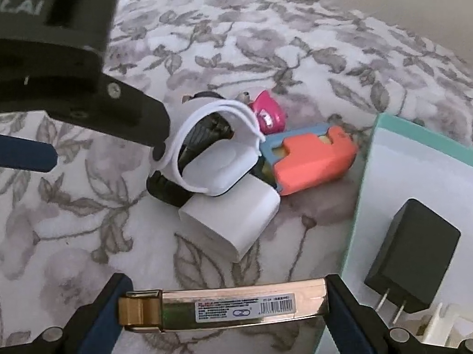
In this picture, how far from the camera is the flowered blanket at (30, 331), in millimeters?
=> About 146 mm from the camera.
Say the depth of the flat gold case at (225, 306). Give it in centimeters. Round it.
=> Approximately 10 cm.
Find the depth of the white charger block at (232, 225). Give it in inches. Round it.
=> Somewhere near 6 in.
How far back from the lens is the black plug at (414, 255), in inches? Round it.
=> Maybe 5 in.
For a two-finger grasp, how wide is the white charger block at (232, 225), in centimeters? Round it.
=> Somewhere near 3 cm.
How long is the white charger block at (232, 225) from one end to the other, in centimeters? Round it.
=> Around 5 cm, longest side.
